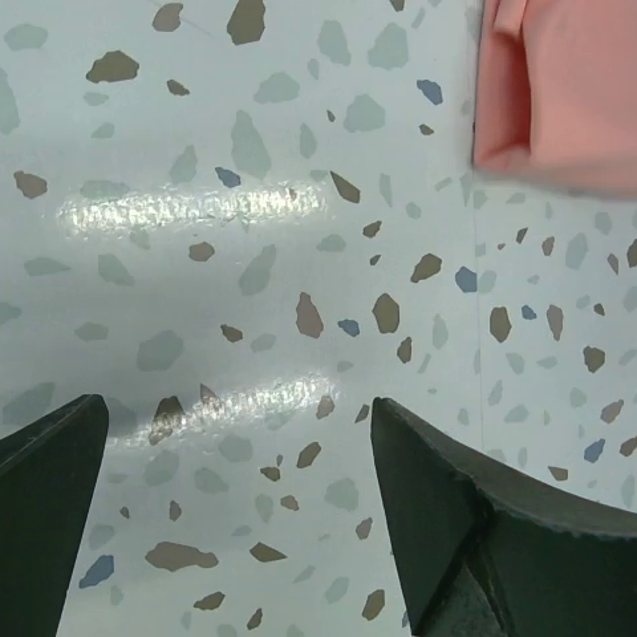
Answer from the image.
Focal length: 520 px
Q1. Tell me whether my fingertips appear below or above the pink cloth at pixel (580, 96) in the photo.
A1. below

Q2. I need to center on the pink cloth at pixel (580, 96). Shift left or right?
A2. right

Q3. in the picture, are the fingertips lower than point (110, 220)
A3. yes

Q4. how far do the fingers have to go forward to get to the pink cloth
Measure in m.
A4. 0.143

